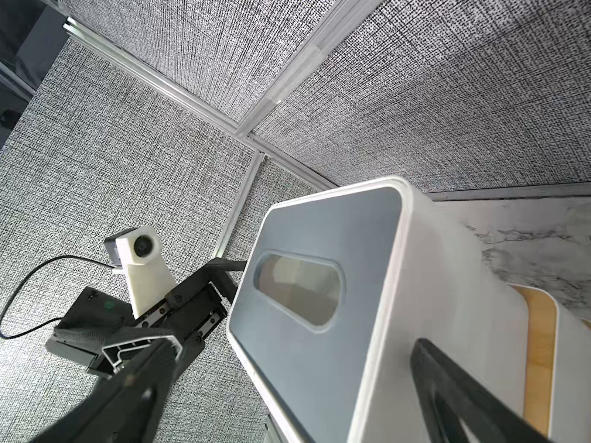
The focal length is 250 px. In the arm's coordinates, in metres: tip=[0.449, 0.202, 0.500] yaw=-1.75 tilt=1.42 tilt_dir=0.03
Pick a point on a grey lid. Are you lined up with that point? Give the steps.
Grey lid: at (308, 359)
Going straight down, the gripper lands at: (344, 372)
Error right in the picture ~ -0.024 m
Error up in the picture ~ 0.012 m
Picture right, in the arm's axes = (cos(yaw), sin(yaw)) = (cos(-1.75), sin(-1.75)) = (-0.178, -0.984)
Picture up, in the arm's axes = (-sin(yaw), cos(yaw)) = (0.984, -0.178)
Move = error right * picture right + error up * picture up = -0.024 * (-0.178, -0.984) + 0.012 * (0.984, -0.178) = (0.016, 0.021) m
New position = tip + move = (0.449, 0.202) + (0.016, 0.021) = (0.465, 0.223) m
Distance to move = sqrt(0.016**2 + 0.021**2) = 0.026 m
Lined up (within 0.02 m)? 0.026 >= 0.02, so no
